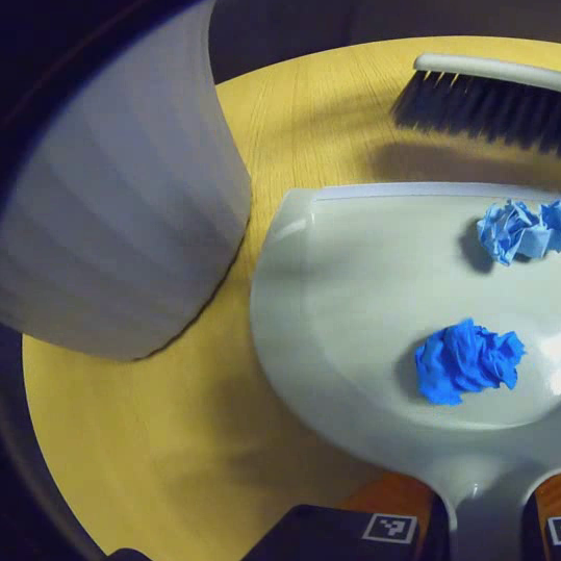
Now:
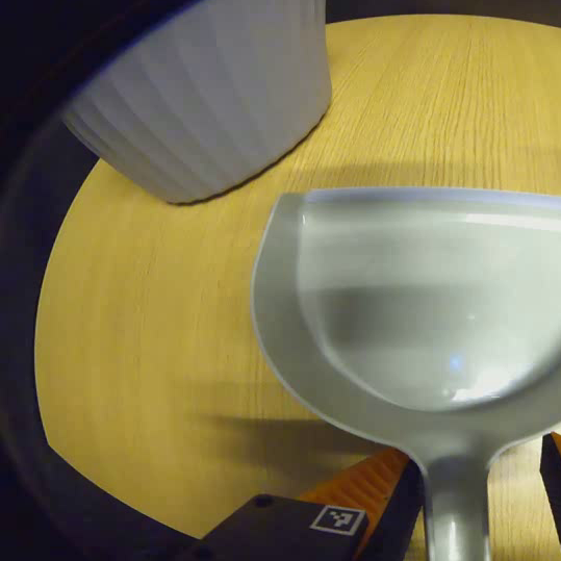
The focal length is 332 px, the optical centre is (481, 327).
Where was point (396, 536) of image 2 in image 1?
on the gripper
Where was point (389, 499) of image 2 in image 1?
on the gripper
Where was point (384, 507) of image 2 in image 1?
on the gripper
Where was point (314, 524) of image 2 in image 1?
on the gripper
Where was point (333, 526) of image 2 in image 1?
on the gripper
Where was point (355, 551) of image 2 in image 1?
on the gripper
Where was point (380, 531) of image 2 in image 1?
on the gripper
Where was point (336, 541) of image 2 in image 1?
on the gripper
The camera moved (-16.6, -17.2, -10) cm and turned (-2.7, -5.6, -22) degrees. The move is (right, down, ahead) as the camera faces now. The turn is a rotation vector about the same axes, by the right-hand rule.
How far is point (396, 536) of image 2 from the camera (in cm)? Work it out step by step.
Match in image 1: it moves with the camera, so can't triangulate
Depth by eye: about 8.3 cm
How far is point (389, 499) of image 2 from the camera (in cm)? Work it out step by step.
Match in image 1: it moves with the camera, so can't triangulate
Depth by eye: about 9.1 cm
